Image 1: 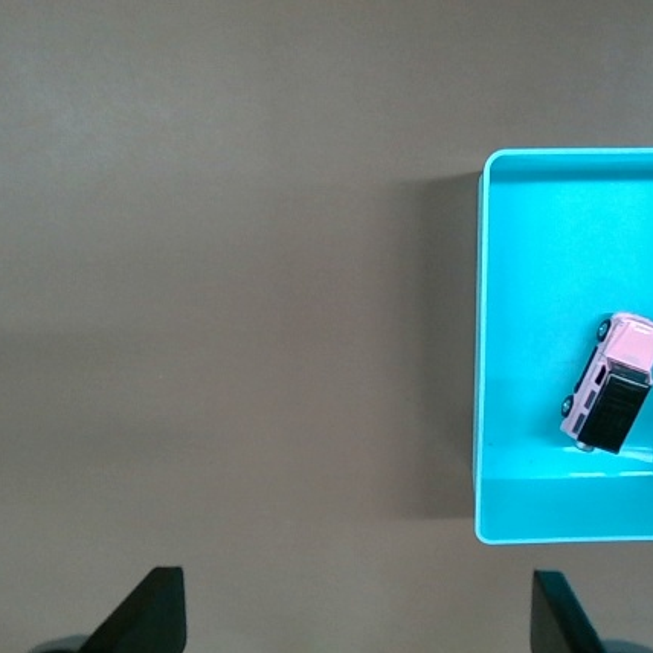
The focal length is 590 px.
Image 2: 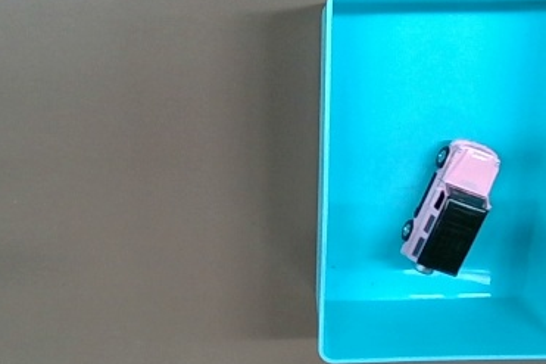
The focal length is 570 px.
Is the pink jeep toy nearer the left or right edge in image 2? right
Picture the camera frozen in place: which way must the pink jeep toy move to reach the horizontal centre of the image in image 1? left
